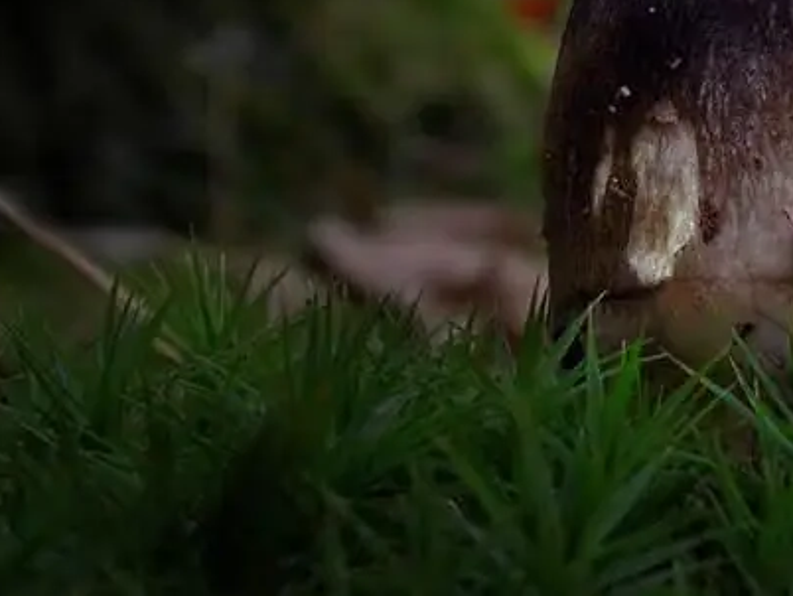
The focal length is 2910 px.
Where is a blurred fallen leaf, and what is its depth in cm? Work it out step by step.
Position in the image: (438, 263)
Opposite edges: (308, 241), (543, 281)
Apparent size = sqrt((543 - 308)^2 + (281 - 241)^2) = 238 px
Physical size ≈ 3.8 cm
Depth = focal length * physical size / apparent size = 2910 * 3.8 / 238 = 46.5 cm
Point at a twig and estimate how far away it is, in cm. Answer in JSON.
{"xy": [38, 235], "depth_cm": 34.4}
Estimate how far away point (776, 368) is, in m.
0.290
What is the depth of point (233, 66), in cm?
53.7
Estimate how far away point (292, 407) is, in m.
0.268
